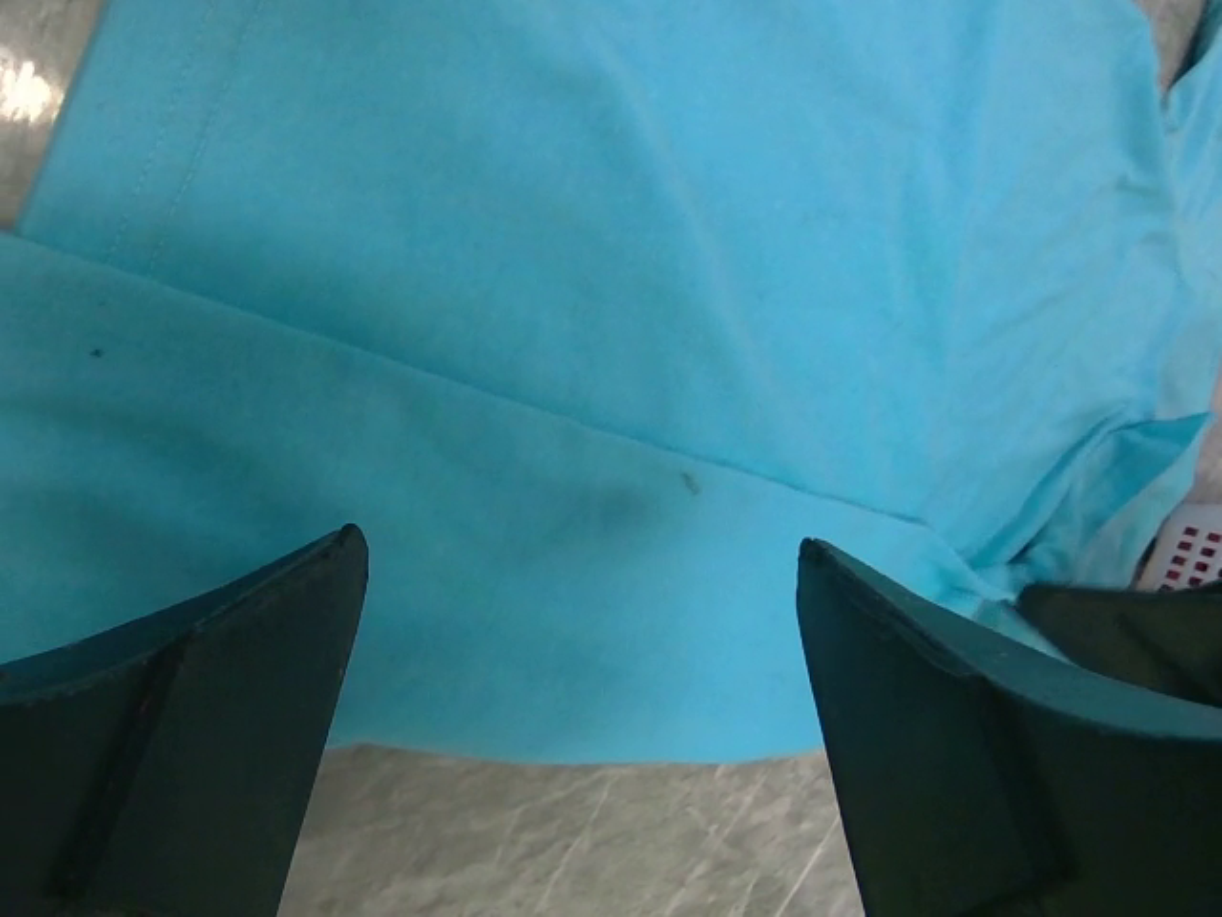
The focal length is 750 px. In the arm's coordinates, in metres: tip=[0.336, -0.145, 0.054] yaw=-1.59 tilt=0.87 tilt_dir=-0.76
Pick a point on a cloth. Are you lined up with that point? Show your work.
Cloth: pixel (604, 300)
Going straight down, the gripper lands at: (477, 497)
Error right in the picture: about 0.036 m
Error up in the picture: about 0.046 m
Picture right, in the arm's axes = (cos(yaw), sin(yaw)) = (cos(-1.59), sin(-1.59)) = (-0.019, -1.000)
Picture up, in the arm's axes = (-sin(yaw), cos(yaw)) = (1.000, -0.019)
Move = error right * picture right + error up * picture up = 0.036 * (-0.019, -1.000) + 0.046 * (1.000, -0.019) = (0.045, -0.037) m
Goal = tip + move = (0.336, -0.145) + (0.045, -0.037) = (0.381, -0.182) m
Length of the move = sqrt(0.045^2 + (-0.037)^2) = 0.058 m
Lined up (within 0.02 m)? 0.058 >= 0.02, so no
